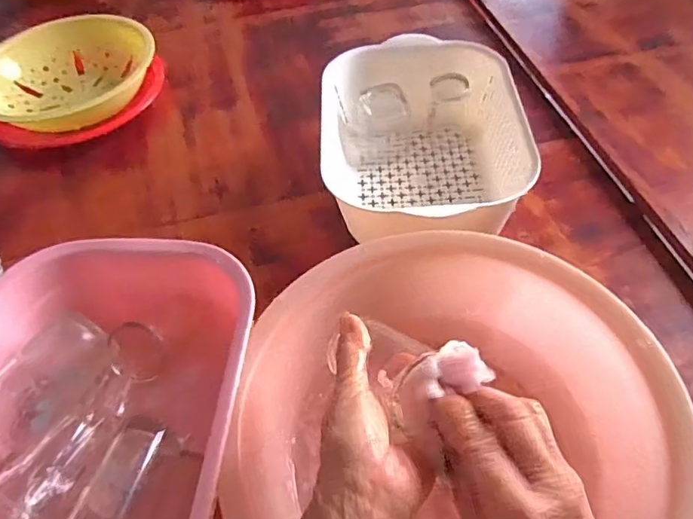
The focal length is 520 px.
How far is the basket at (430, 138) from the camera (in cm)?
61.2
